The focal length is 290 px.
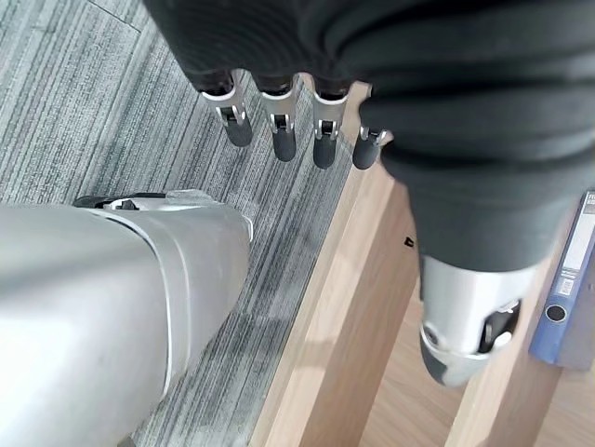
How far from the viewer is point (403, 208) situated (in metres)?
0.793

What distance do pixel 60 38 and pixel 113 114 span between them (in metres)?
0.121

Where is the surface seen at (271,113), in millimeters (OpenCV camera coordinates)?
(-16, -65, 151)

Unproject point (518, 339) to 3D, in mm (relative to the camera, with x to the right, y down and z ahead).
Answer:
(316, 149, 429)

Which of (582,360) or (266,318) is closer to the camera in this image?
(582,360)

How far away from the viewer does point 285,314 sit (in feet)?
2.398

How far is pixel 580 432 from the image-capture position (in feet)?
1.725

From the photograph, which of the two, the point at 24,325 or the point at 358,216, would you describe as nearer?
the point at 24,325

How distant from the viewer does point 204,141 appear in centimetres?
57.0

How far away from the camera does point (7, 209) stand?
0.345 feet

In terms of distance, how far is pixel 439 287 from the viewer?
65 mm

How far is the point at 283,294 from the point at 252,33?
680mm

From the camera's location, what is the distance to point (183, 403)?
633 mm

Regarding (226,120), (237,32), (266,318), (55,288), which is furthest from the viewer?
(266,318)

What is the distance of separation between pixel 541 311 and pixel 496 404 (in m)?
0.162

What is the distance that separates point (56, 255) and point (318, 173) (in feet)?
2.127

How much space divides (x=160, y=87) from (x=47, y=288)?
1.789 ft

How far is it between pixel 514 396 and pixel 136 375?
0.553 meters

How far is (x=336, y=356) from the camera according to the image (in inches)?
29.80

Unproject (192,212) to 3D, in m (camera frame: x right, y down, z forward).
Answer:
(-0.093, -0.022, 0.243)

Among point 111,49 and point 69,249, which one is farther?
point 111,49

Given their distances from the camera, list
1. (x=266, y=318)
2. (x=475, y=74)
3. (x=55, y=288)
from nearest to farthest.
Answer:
(x=475, y=74) < (x=55, y=288) < (x=266, y=318)

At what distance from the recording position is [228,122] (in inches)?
5.91
